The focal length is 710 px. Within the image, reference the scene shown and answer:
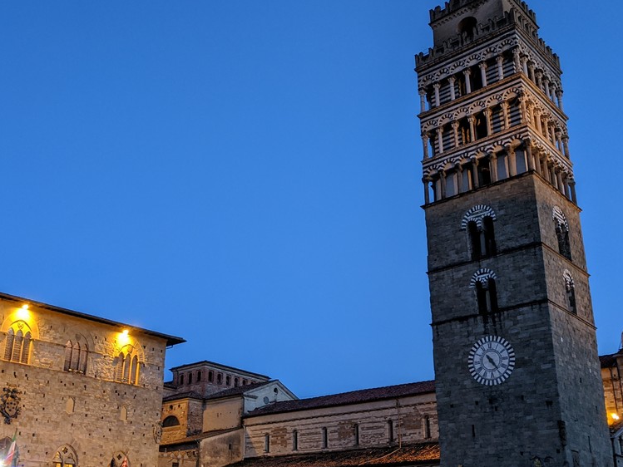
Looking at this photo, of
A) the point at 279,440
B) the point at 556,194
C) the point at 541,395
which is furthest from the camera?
the point at 279,440

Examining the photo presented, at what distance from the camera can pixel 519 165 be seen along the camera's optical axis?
31630mm

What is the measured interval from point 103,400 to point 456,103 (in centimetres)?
2420

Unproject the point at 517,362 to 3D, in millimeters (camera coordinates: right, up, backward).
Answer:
(8129, -5129, -28413)

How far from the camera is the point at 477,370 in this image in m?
29.5

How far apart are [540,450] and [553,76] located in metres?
19.4

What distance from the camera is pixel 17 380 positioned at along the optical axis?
35065 millimetres

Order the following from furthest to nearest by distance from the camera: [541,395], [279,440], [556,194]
[279,440]
[556,194]
[541,395]

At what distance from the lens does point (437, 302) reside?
105ft

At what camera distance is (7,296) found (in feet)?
118

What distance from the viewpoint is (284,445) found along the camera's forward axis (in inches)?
1669

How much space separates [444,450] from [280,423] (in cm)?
1575

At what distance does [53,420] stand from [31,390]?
1973mm

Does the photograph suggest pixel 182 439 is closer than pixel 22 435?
No

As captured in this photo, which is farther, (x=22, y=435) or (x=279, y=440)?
(x=279, y=440)

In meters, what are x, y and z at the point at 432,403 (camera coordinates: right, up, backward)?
(6.26, -8.87, -37.09)

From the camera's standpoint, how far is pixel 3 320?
3554cm

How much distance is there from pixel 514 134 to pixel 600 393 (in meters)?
11.8

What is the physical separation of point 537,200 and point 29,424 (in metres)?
26.5

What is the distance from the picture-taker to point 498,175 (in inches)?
1266

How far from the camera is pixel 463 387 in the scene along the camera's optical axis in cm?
2958

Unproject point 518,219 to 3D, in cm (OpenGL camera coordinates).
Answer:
(871, 55, -3062)

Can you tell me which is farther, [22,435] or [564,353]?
[22,435]
